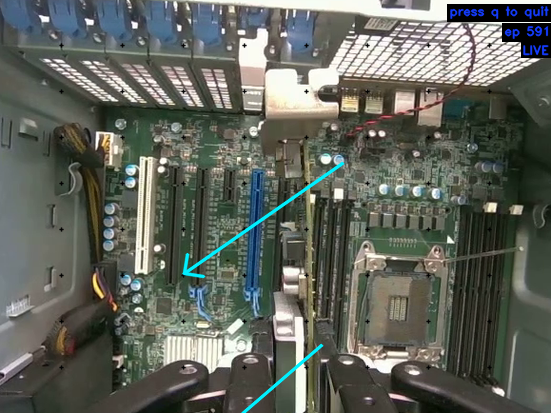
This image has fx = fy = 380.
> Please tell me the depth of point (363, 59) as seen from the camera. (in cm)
22.4cm
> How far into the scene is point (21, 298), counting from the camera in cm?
19.5cm
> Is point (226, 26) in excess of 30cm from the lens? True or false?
false
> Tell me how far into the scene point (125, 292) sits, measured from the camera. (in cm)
27.2cm
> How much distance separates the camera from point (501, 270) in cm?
29.3cm
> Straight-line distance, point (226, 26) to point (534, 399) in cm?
32.0cm
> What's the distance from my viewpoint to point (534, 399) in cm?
26.8cm
